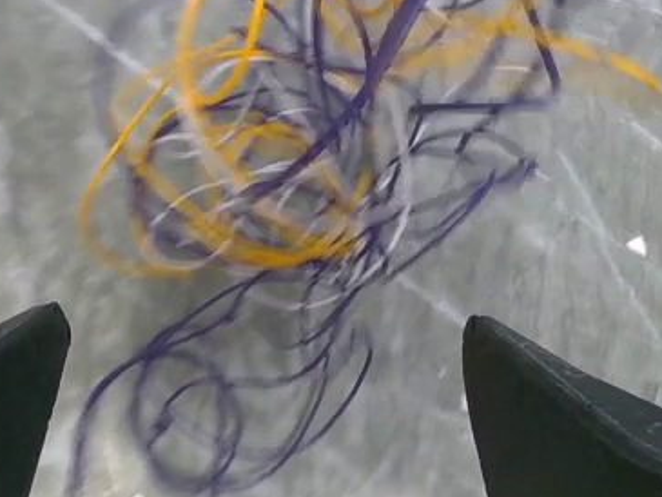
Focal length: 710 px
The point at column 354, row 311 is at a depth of 30.2 cm.
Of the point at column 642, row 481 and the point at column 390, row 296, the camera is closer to the point at column 642, row 481.
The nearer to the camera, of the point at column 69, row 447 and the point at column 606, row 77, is the point at column 69, row 447.
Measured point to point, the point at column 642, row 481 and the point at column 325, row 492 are 22.7 cm apart.
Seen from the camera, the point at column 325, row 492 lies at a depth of 28.8 cm.
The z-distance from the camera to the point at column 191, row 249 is 29.4 cm.
